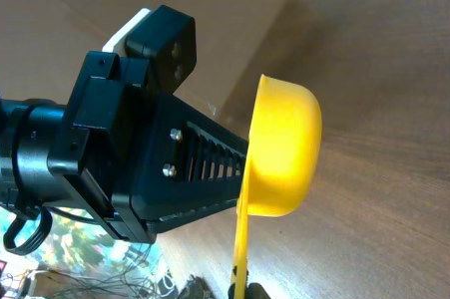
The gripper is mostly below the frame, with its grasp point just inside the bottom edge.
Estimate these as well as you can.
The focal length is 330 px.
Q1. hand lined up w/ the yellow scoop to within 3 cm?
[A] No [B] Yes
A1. [A]

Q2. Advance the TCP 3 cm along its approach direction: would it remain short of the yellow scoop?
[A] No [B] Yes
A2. [B]

